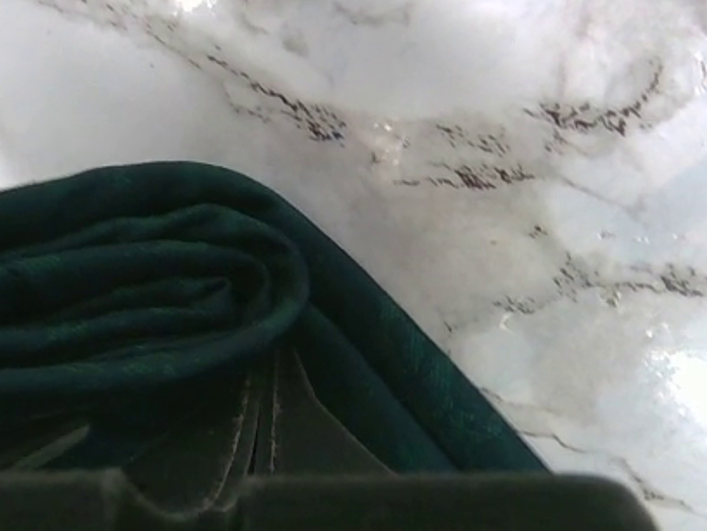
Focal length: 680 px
Prompt: Report the depth value at the spot at pixel (662,142). (in mm) No need to be exact. Digits only.
Response: 118

Prompt: Report the depth value at the spot at pixel (272,199). (in mm) No need to be exact. Digits only.
Response: 134

Prompt: Report the depth value at the spot at pixel (656,241). (in mm) No need to be exact. Digits only.
Response: 124

